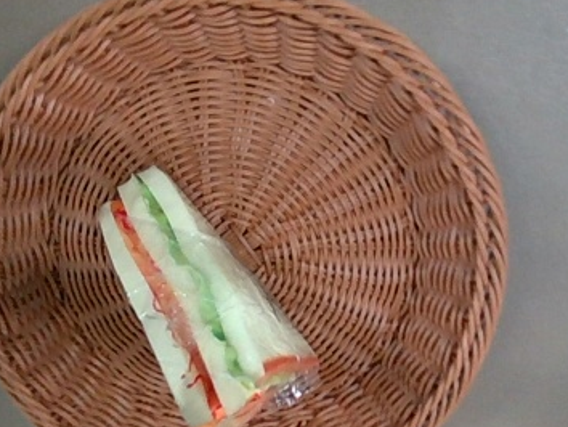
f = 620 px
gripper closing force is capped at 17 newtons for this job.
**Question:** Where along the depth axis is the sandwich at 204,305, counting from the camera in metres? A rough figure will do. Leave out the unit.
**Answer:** 0.29

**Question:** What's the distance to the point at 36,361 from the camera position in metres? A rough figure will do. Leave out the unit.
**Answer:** 0.35

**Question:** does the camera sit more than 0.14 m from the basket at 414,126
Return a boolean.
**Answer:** True

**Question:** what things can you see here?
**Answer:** a wrapped sandwich, a wicker basket, a grey surface

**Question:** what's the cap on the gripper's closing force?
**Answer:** the closing force is capped at 17 newtons.

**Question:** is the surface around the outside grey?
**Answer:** yes, the surface around the outside is grey.

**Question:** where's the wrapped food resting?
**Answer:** it's lying inside the round wicker basket.

